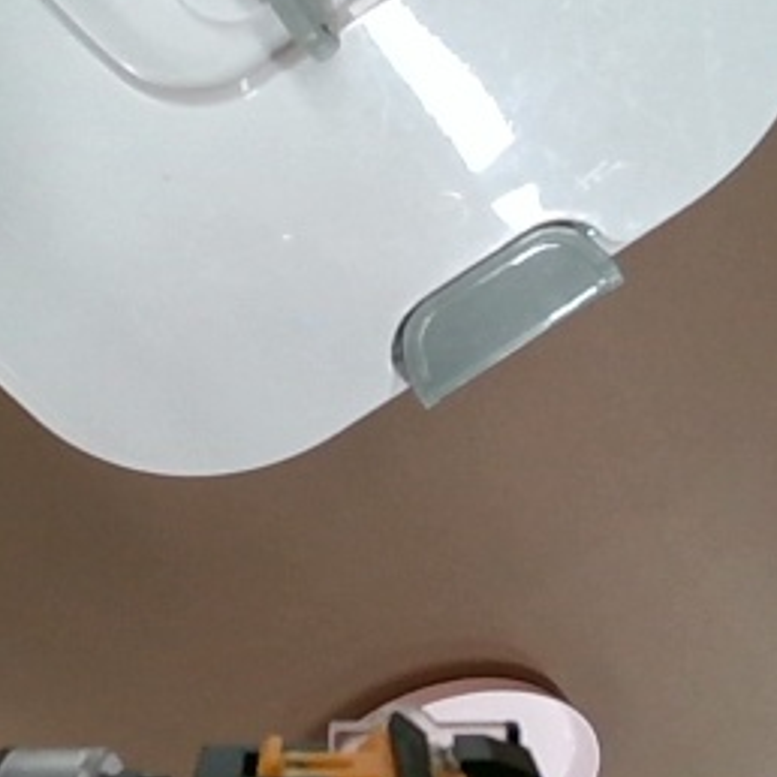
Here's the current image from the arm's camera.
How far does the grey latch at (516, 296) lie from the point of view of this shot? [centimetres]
31 cm
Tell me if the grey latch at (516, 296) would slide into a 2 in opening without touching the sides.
yes
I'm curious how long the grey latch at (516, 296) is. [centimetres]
6 cm
